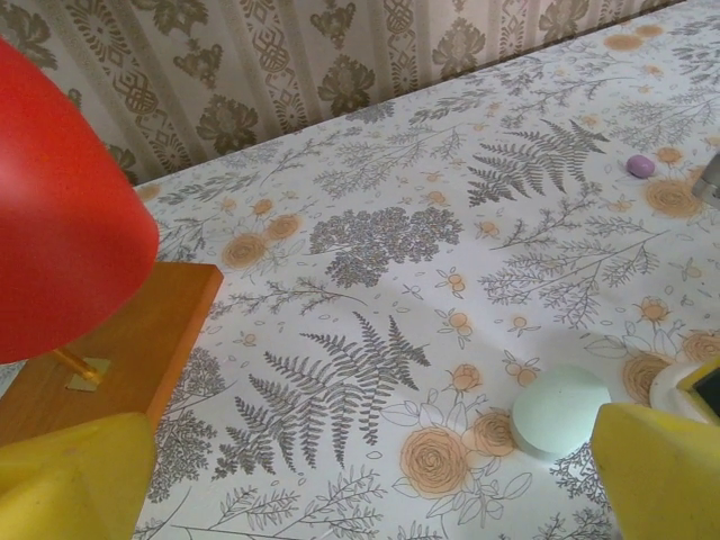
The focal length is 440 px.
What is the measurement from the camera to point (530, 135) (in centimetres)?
43.5

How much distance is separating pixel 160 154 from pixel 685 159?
0.524 meters

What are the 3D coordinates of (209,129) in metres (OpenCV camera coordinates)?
(-0.172, -0.157, 0.487)

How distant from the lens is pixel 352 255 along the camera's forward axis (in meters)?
0.372

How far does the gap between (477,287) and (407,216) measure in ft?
0.315

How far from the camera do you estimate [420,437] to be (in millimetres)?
272

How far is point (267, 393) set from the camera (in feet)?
1.001

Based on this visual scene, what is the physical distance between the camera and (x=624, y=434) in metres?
0.082

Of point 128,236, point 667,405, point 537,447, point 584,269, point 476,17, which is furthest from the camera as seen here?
point 476,17

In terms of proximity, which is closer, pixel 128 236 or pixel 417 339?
pixel 128 236

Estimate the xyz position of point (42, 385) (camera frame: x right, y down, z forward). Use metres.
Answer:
(-0.234, 0.083, 0.315)

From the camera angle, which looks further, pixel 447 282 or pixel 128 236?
pixel 447 282

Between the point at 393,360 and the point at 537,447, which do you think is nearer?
the point at 537,447

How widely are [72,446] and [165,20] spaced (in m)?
0.439

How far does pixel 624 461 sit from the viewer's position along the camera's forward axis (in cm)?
8.3

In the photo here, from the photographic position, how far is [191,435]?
0.964 ft

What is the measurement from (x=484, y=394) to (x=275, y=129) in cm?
38.2

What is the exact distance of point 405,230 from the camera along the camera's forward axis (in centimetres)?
38.1

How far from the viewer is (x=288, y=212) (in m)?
0.418

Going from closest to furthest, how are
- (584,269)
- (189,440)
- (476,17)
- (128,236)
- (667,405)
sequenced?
(128,236), (667,405), (189,440), (584,269), (476,17)

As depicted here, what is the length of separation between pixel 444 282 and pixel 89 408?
0.269 meters

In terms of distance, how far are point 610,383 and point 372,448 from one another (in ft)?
0.509

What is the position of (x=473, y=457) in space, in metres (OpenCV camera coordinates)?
(0.065, 0.111, 0.260)
